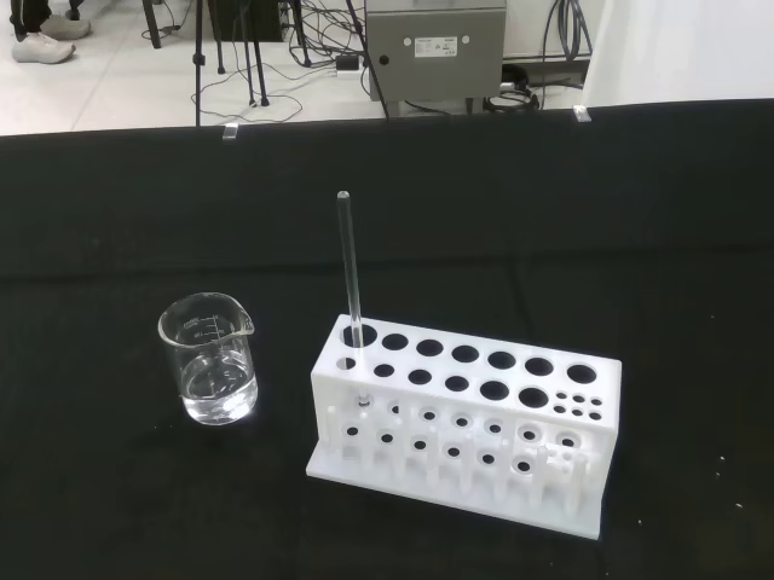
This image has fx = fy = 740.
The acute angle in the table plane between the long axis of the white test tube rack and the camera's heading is 74°.
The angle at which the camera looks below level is 40°.
